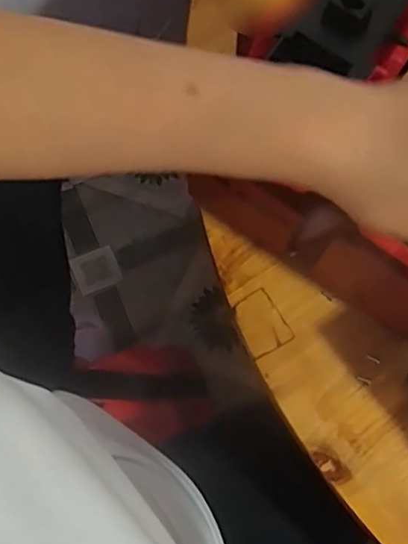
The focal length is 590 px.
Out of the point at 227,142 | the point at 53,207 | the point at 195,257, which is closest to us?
the point at 227,142

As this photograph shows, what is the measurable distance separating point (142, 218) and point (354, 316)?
852 mm

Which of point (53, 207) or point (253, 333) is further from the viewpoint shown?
point (53, 207)

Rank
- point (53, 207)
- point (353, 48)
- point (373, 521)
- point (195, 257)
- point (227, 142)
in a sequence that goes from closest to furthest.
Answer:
1. point (227, 142)
2. point (353, 48)
3. point (373, 521)
4. point (53, 207)
5. point (195, 257)

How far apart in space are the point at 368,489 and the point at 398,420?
0.161 ft

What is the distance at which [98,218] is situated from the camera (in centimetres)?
121.5

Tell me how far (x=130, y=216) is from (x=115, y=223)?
0.033m

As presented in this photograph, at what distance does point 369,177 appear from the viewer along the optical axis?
0.774ft

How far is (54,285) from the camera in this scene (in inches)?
29.06

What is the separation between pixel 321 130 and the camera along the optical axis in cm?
22.9

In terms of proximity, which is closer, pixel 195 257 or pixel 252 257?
pixel 252 257

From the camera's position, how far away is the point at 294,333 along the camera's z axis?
0.405 meters

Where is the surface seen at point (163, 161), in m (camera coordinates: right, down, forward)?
(-0.018, -0.049, 0.258)

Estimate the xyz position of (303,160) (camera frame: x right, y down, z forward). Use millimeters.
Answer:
(40, -45, 235)

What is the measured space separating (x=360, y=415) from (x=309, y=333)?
6.3 centimetres

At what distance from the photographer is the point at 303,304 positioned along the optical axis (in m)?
0.410

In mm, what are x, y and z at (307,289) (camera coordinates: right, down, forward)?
(73, 12, 413)

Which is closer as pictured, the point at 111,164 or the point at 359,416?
the point at 111,164

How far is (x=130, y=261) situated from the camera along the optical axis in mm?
1217

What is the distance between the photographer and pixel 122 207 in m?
1.216

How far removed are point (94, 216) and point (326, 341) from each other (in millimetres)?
885

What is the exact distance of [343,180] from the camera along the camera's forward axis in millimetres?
239

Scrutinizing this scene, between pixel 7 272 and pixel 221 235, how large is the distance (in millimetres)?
384
